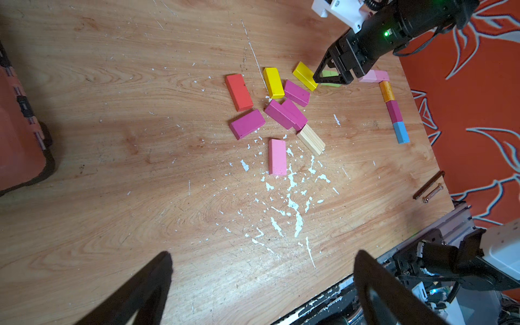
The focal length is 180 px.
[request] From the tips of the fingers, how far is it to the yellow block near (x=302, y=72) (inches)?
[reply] roughly 15.1 in
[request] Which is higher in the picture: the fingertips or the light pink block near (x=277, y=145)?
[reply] In the picture, the light pink block near (x=277, y=145) appears higher than the fingertips.
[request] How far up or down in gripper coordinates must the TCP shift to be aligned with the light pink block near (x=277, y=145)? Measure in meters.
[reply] Move the gripper 0.042 m down.
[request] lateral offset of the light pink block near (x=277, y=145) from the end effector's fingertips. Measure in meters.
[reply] Should be 0.027 m right.
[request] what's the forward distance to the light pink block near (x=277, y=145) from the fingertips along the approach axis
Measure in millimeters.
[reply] I'd say 240 mm.
